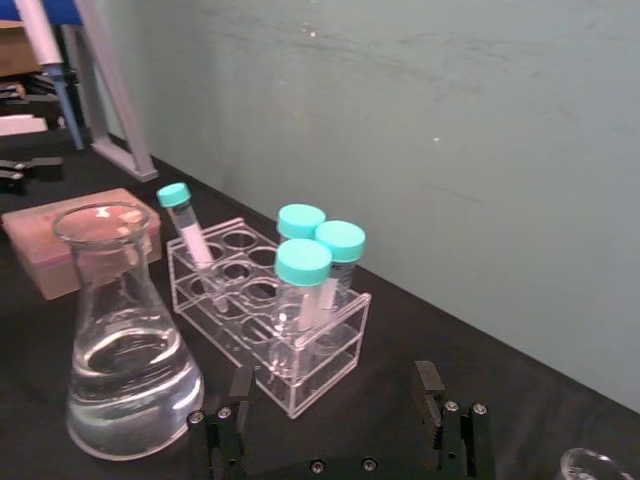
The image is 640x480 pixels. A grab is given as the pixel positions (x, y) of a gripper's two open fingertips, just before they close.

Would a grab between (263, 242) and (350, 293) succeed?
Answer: Yes

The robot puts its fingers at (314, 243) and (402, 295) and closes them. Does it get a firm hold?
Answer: No

